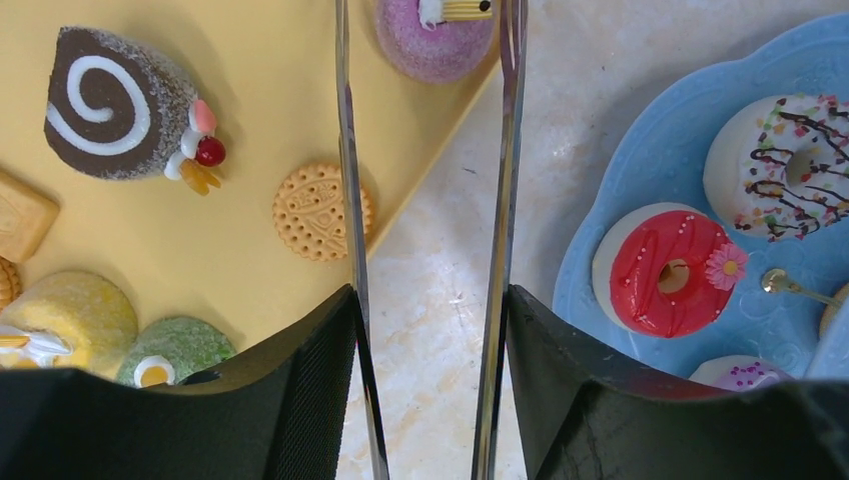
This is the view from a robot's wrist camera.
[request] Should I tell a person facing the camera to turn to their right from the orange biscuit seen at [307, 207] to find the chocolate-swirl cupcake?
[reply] yes
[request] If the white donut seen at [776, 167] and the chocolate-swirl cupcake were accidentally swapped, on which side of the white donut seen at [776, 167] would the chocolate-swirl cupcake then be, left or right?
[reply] right
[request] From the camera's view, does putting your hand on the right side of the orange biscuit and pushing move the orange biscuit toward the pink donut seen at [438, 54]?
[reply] no
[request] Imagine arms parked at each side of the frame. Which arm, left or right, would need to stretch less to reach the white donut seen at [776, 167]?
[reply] right
